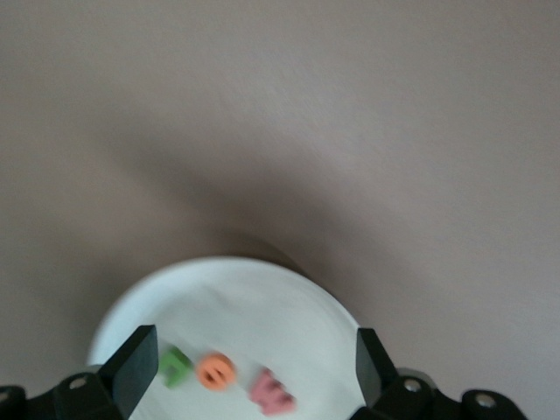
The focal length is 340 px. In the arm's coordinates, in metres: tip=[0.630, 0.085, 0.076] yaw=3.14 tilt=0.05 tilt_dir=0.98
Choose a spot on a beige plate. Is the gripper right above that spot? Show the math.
Beige plate: pixel (245, 297)
Spot straight below the gripper: (268, 282)
Error right in the image ≈ -0.017 m
Error up in the image ≈ -0.013 m
Image right, in the arm's axes = (cos(yaw), sin(yaw)) = (cos(3.14), sin(3.14)) = (-1.000, 0.002)
Image up, in the arm's axes = (-sin(yaw), cos(yaw)) = (-0.002, -1.000)
Move = error right × image right + error up × image up = -0.017 × (-1.000, 0.002) + (-0.013) × (-0.002, -1.000) = (0.017, 0.013) m
Goal = tip + move = (0.630, 0.085) + (0.017, 0.013) = (0.647, 0.098) m
Distance to move = √(0.017² + 0.013²) = 0.021 m
Lined up (within 0.02 m)? 0.021 ≥ 0.02, so no
